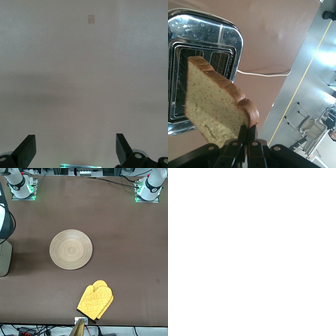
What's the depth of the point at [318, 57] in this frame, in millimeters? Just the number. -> 2870
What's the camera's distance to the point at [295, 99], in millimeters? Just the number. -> 3240
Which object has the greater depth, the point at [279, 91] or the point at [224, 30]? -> point at [279, 91]
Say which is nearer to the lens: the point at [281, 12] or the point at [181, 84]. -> point at [181, 84]
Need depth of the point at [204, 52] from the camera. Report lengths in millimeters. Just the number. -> 242
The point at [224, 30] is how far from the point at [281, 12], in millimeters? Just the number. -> 396
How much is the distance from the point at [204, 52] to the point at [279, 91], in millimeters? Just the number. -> 677
